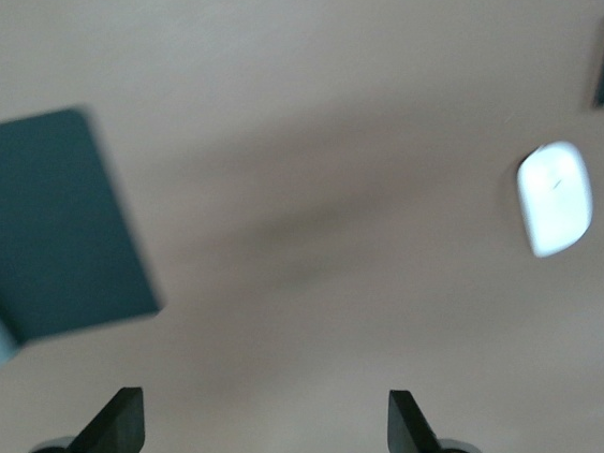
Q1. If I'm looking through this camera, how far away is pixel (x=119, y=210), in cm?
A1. It's roughly 38.0 cm from the lens.

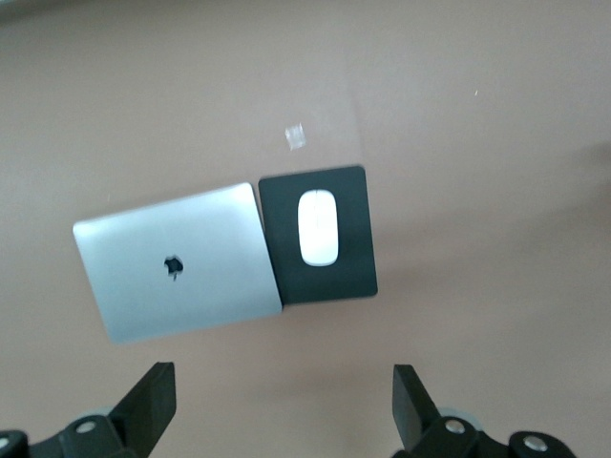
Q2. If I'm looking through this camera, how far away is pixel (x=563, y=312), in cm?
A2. It's roughly 56.4 cm from the lens.

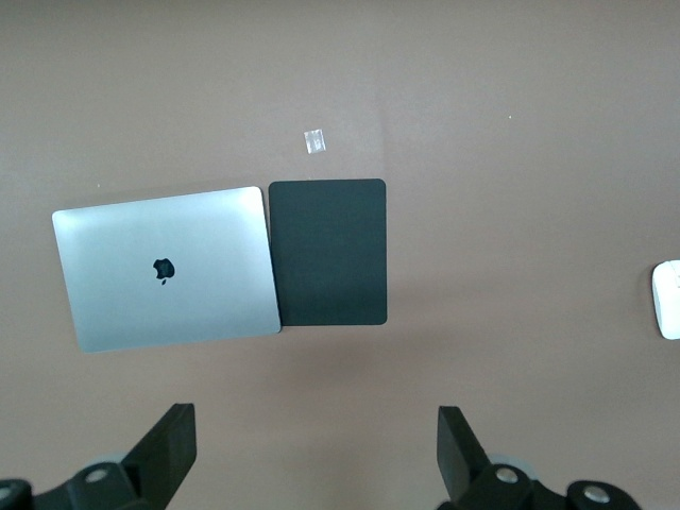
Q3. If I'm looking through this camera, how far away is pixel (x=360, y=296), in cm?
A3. It's roughly 59.0 cm from the lens.

